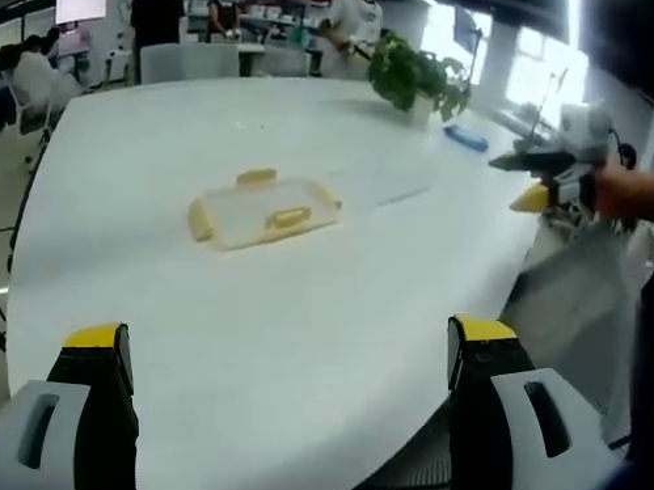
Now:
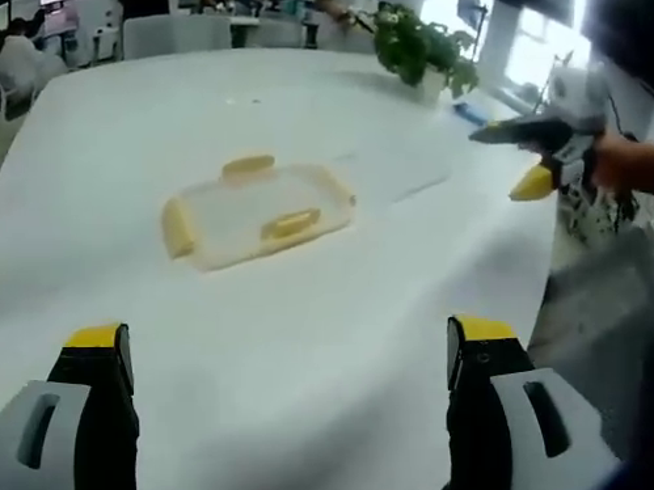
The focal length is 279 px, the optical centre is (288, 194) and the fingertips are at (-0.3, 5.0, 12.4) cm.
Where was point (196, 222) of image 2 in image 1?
[216, 215]
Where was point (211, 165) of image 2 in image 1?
[225, 175]
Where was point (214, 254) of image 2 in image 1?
[229, 240]
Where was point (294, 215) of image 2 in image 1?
[290, 211]
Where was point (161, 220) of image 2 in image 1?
[187, 213]
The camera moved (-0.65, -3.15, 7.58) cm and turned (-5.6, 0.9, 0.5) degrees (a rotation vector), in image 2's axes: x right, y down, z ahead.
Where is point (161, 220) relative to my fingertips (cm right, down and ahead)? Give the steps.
Same point in image 1: (187, 213)
Lens distortion: small
Without the rotation = (187, 213) rotated by (5.6, -0.9, -0.5) degrees = (182, 187)
Parallax in y = 187 − 220 = -33 px
Pixels from centre = 187 − 194 = -7 px
Depth = (focal length × move down − pixels from centre × move ahead) ÷ parallax = (279 × (-3.15) − (-7) × 7.58) ÷ (-33) = (-878.85 − (-53.06)) ÷ (-33) = -825.79 ÷ (-33) = 25.0 cm
Right of the camera ≈ -12.3 cm
Down from the camera ≈ 2.6 cm
From the fingertips = (right, down, depth) − fingertips = (-12.3, 2.6, 25.0) − (-0.3, 5.0, 12.4) = (-12.0, -2.4, 12.6) cm
Between the fingers? no
